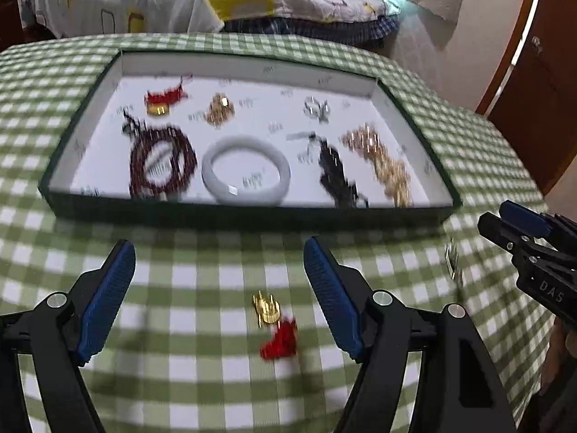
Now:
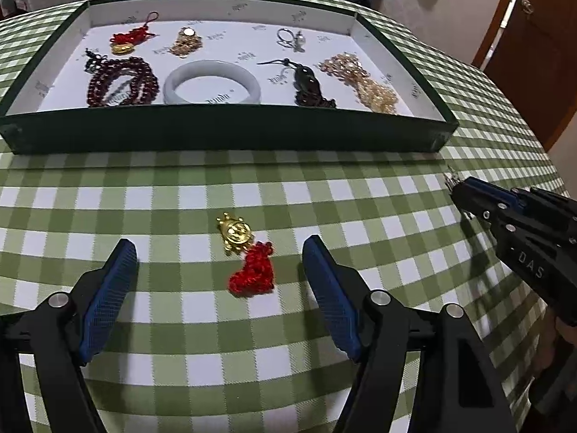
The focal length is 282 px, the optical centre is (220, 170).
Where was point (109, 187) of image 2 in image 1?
[155, 263]
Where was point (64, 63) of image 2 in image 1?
[99, 119]
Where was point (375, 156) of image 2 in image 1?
[385, 235]
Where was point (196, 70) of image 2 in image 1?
[231, 145]
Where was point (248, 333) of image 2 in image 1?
[274, 388]
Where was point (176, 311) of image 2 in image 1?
[218, 371]
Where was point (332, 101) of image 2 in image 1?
[353, 185]
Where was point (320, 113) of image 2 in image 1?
[344, 209]
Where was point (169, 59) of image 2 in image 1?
[204, 129]
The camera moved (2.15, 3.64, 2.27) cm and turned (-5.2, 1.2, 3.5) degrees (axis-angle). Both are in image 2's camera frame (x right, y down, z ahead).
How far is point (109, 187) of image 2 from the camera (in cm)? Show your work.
Same point in image 1: (155, 263)
Lens distortion: too large to triangulate
Depth by eye ~ 14.8 cm
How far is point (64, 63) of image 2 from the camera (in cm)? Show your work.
Same point in image 1: (99, 119)
Lens distortion: too large to triangulate
Depth by eye ~ 22.3 cm
